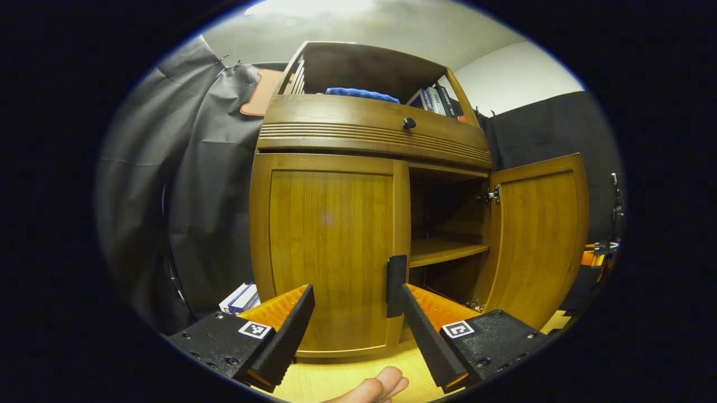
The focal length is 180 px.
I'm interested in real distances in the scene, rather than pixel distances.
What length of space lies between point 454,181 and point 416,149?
0.215 meters

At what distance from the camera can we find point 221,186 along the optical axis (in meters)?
0.463

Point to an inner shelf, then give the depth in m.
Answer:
(445,250), 0.379 m

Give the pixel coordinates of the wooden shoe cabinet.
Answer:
(369, 129)

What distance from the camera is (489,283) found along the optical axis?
333 millimetres

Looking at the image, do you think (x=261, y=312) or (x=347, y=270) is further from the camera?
(x=347, y=270)

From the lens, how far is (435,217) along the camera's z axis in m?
0.607

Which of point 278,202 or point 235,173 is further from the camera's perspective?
point 235,173

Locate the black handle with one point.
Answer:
(396, 285)

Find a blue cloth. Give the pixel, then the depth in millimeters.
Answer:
[361,93], 327 millimeters

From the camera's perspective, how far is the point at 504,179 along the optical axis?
0.315 meters

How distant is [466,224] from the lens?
0.448 meters

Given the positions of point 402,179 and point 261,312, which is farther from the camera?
point 402,179

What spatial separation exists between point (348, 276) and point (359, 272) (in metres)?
0.020

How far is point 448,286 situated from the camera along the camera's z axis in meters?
0.517

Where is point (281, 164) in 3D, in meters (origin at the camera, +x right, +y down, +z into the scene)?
(-0.117, -0.071, 0.250)

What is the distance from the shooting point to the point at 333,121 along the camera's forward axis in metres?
0.277

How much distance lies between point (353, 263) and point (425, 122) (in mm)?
343

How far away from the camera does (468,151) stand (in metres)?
0.335

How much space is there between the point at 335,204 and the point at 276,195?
0.091 m

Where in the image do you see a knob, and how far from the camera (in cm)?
(410, 123), 29.4 cm

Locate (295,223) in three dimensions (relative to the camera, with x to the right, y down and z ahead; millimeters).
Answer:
(-93, 31, 254)
